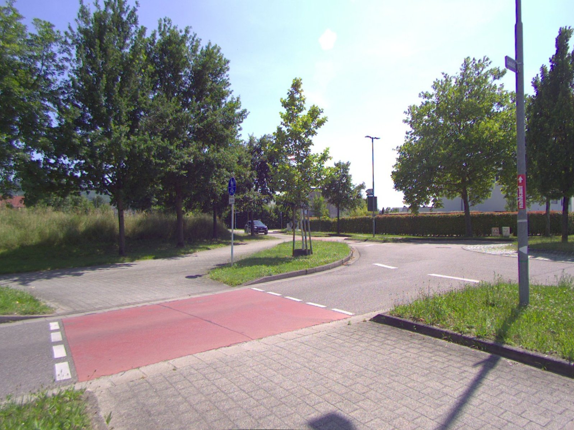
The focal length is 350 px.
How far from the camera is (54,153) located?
1369 cm

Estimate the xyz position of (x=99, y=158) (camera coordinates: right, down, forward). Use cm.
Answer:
(-778, -227, 1427)

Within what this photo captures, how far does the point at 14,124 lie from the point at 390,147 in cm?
2771

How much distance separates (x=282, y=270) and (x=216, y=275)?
1958 millimetres

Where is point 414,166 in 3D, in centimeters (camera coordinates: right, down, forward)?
(1205, -446, 3432)

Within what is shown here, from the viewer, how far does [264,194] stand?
32067 mm

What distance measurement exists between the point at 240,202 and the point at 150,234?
7.39 m

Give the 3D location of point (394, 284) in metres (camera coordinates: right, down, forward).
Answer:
(2.54, 1.60, 8.57)

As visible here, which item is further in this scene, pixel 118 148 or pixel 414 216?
pixel 414 216

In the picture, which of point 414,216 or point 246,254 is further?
point 414,216

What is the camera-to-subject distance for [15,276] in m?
11.0

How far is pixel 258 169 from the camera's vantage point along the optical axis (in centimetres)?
3544

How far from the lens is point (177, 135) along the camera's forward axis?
2072cm

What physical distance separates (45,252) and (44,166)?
425 centimetres

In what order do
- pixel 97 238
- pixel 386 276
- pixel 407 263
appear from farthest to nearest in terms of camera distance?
pixel 97 238
pixel 407 263
pixel 386 276

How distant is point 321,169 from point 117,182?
967 cm

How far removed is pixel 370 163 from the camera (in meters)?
29.7

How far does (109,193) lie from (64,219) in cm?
598

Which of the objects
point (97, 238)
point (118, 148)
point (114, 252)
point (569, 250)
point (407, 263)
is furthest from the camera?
point (97, 238)

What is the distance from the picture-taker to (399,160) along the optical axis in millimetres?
33081

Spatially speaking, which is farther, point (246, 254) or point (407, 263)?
point (246, 254)

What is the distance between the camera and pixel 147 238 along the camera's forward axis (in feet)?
73.7

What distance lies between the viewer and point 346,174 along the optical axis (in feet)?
130
